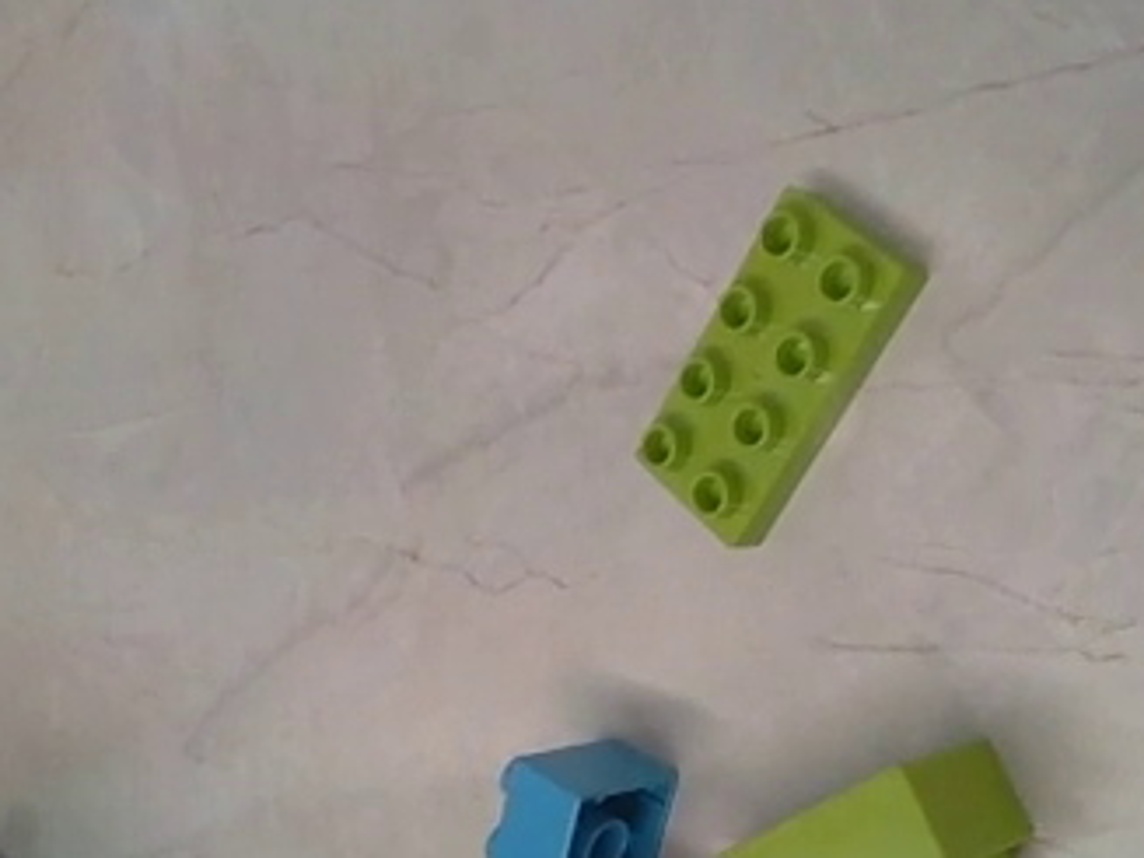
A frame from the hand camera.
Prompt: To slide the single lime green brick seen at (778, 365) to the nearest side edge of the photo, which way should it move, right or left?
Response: right

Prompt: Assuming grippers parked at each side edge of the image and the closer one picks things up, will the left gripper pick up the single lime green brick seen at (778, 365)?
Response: no

